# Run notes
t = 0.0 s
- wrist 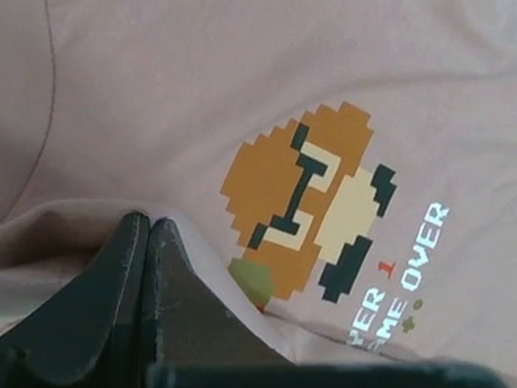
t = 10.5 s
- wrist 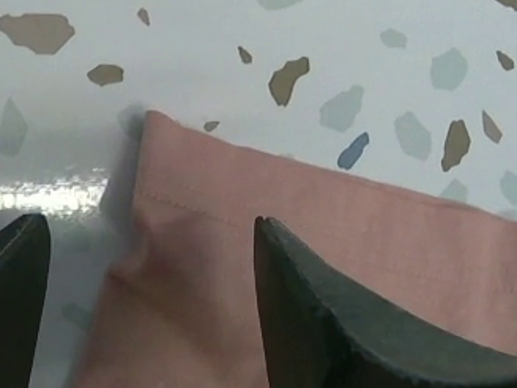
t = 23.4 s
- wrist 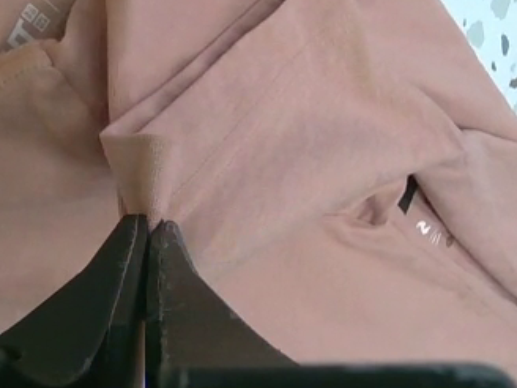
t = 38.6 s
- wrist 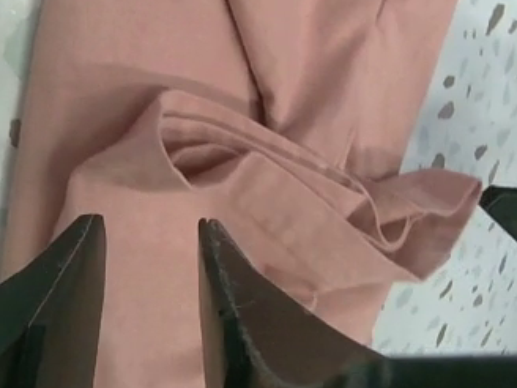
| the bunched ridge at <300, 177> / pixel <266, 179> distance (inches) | 0.6 |
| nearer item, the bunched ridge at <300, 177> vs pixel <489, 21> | bunched ridge at <300, 177> |
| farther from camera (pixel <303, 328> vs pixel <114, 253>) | pixel <114, 253> |
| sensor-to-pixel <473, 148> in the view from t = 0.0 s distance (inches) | 15.6 |
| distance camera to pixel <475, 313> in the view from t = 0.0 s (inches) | 17.6 |
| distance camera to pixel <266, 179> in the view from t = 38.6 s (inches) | 9.2 |
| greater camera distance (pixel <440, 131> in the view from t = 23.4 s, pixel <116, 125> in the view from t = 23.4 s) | pixel <440, 131> in the view from t = 23.4 s |
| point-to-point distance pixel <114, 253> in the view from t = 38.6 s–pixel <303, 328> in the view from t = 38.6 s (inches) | 5.3 |
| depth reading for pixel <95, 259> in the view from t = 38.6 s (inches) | 4.9 |
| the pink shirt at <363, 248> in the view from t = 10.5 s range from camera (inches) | 8.3 |
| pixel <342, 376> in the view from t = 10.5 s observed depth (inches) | 2.9 |
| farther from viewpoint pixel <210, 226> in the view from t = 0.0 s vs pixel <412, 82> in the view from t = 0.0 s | pixel <412, 82> in the view from t = 0.0 s |
